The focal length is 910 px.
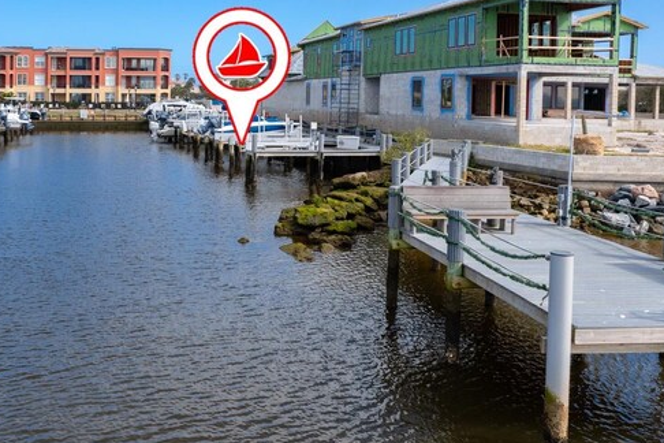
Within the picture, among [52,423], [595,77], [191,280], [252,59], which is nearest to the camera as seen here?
[252,59]

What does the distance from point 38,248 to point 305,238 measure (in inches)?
332

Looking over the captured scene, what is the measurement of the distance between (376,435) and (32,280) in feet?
41.8

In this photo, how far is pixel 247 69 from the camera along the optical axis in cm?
703

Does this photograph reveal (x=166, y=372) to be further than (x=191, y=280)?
No

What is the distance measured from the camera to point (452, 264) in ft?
51.8

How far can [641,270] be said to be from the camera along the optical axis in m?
15.8

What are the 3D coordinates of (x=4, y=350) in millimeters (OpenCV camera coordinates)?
(-6099, 2407, 16908)

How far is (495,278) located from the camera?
574 inches

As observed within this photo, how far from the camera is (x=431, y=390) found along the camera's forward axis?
50.6ft

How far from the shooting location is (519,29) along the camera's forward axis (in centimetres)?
4049

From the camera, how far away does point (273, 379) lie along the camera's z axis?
15736mm

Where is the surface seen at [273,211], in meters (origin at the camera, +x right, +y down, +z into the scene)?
(-2.39, -0.42, 37.58)

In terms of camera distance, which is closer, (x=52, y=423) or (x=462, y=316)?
(x=52, y=423)

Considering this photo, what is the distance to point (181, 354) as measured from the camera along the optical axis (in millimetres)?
17003

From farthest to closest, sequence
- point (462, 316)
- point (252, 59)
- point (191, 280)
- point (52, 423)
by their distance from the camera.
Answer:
point (191, 280) → point (462, 316) → point (52, 423) → point (252, 59)

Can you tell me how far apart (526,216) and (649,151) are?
17.9m

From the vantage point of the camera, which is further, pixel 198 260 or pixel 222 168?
pixel 222 168

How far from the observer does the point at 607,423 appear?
552 inches

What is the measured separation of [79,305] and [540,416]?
11.0m

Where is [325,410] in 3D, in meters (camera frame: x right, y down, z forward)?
(-0.10, 2.97, 14.35)

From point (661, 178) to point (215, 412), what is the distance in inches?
942

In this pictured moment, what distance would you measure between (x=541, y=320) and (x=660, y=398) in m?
3.91
